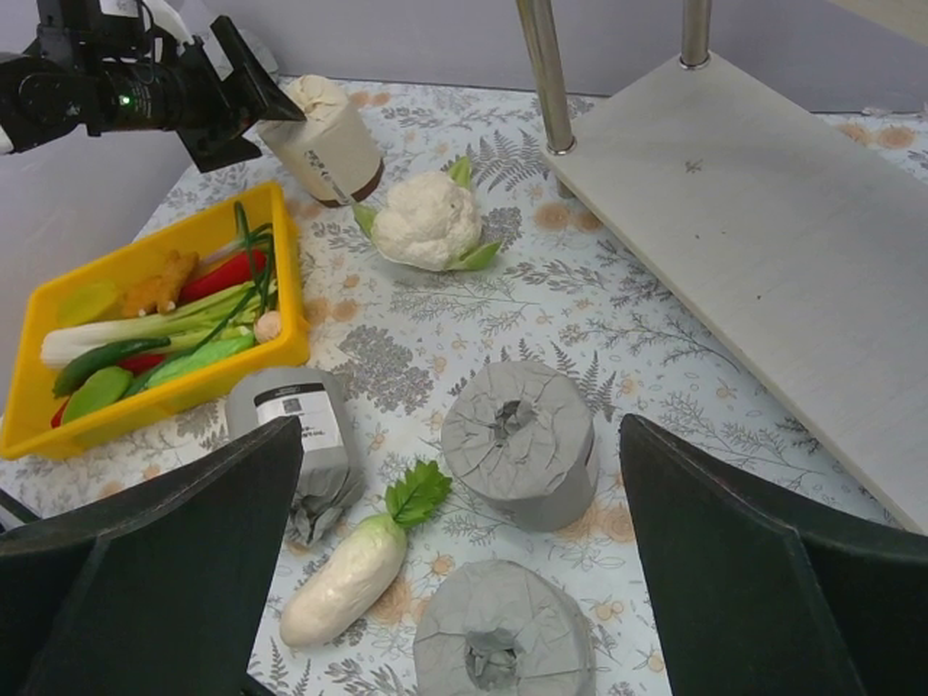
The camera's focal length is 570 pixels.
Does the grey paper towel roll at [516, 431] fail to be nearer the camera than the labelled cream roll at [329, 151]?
no

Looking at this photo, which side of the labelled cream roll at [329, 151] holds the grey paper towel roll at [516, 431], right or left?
right

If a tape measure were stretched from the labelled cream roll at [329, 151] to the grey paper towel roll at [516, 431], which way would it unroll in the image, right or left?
right

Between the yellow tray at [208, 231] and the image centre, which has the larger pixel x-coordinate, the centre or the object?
the centre

